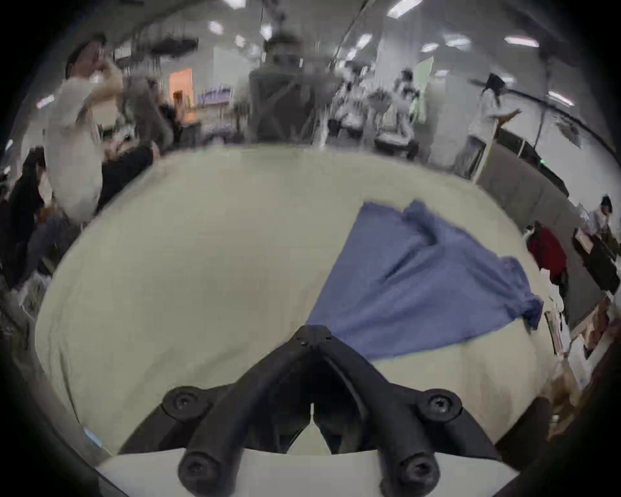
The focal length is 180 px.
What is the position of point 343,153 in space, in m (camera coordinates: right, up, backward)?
(0.154, 0.460, -0.802)

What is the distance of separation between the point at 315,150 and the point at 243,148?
36.1cm

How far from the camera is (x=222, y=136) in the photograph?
119.4 centimetres

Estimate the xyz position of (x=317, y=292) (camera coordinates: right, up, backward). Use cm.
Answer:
(0.9, -6.7, -27.9)

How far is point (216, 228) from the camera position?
1.197ft

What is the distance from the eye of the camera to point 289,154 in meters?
0.723

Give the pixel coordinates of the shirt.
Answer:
(419, 285)

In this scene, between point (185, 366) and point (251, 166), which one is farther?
point (251, 166)

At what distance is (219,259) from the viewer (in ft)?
1.012

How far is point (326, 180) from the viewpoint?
1.831 ft

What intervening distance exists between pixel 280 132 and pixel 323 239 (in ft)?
2.962

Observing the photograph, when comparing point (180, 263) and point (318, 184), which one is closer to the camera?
point (180, 263)

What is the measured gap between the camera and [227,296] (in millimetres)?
260

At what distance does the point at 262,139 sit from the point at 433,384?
1.282 metres

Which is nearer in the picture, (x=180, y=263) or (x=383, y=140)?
(x=180, y=263)

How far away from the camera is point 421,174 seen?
0.754 metres

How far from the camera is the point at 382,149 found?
2.482 metres

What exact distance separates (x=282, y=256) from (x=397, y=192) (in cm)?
46.3
